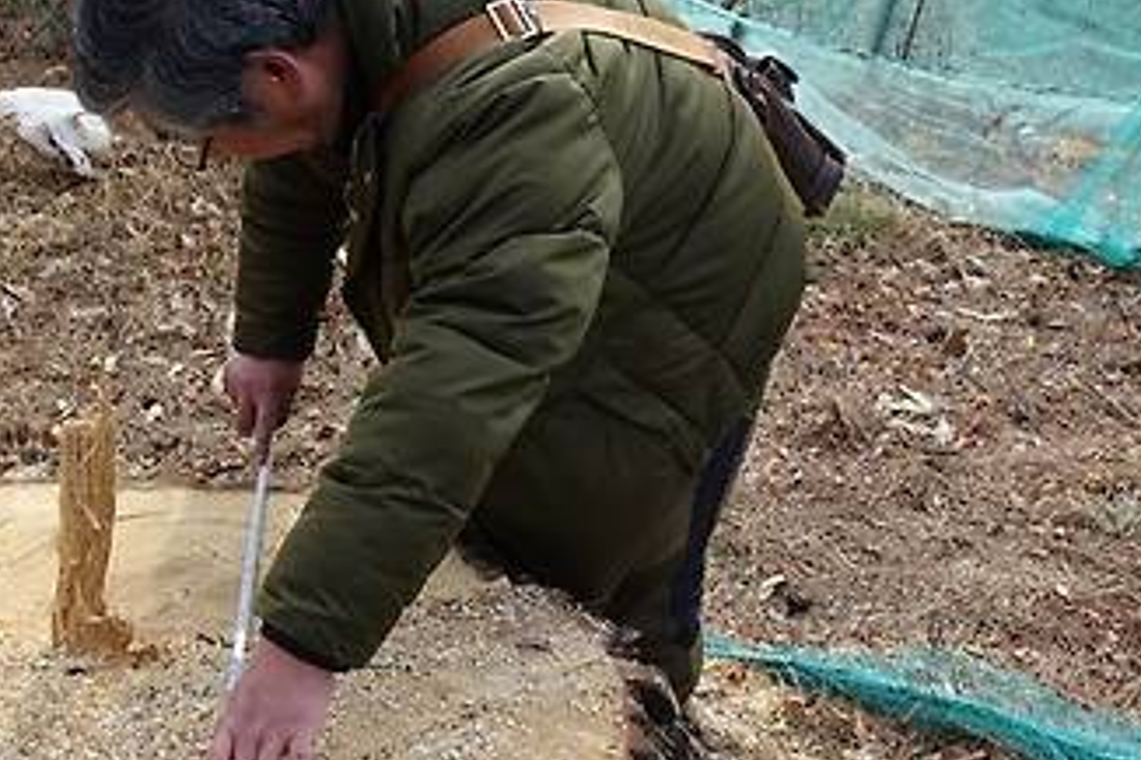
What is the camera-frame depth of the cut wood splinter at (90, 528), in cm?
194.4
